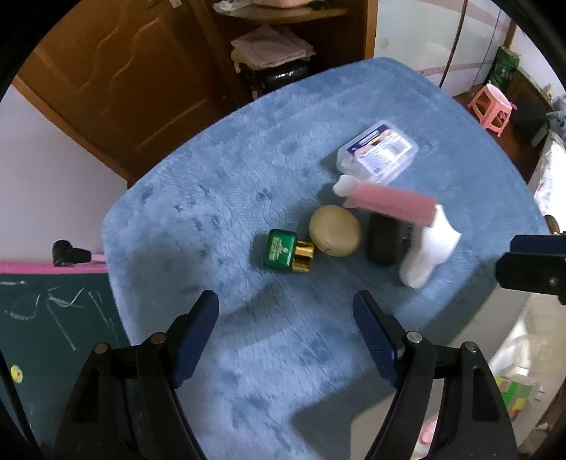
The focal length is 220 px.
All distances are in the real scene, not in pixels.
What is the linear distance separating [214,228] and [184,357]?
0.184 metres

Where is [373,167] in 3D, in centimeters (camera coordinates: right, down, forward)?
(8.9, -6.9, 19.7)

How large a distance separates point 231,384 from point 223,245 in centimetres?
15.5

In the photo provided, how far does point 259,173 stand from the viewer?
25.0cm

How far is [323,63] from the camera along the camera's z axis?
67.9cm

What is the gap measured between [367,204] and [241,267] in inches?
5.48

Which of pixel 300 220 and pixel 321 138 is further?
pixel 321 138

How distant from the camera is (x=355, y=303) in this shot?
10.8 cm

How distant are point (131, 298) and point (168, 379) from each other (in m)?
0.245

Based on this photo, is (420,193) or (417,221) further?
(420,193)

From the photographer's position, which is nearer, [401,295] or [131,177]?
[401,295]

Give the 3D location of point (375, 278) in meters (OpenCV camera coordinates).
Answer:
(0.090, 0.041, 0.199)

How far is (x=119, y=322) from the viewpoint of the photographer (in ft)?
1.057

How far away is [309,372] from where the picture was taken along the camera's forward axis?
0.600ft

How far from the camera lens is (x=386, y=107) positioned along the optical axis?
0.253 m

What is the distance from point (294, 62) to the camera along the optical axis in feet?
2.200

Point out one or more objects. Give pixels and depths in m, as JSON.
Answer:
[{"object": "green bottle", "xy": [279, 249], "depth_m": 0.186}, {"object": "blue mat", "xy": [247, 170], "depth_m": 0.254}]

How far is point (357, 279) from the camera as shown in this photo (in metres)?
0.201
